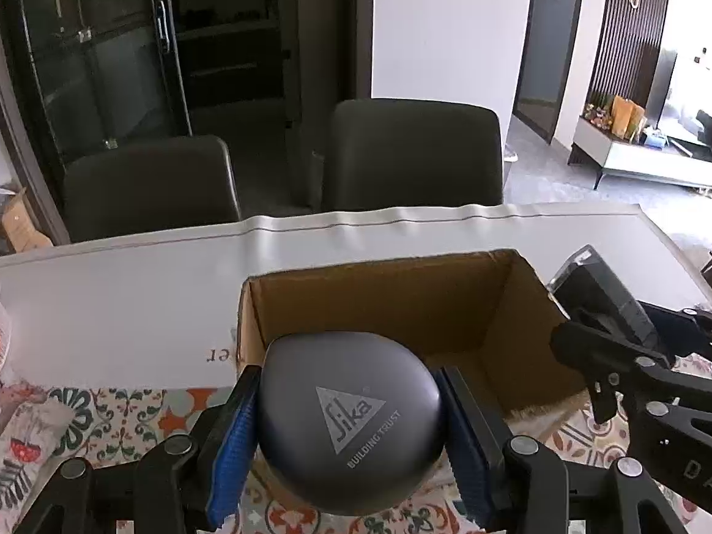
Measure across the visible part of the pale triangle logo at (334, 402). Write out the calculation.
Real span ~ 1.6 cm
Endpoints: (317, 386), (362, 429)
Span in pixels = sqrt((362 - 317)**2 + (429 - 386)**2) = 62 px
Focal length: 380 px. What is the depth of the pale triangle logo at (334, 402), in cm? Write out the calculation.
Depth = focal length * real span / span in pixels = 380 * 1.6 / 62 = 9.8 cm
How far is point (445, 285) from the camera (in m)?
0.31
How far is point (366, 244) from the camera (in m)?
0.55
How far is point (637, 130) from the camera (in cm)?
186.2
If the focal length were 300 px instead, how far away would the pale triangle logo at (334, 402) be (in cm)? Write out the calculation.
Depth = focal length * real span / span in pixels = 300 * 1.6 / 62 = 7.7 cm
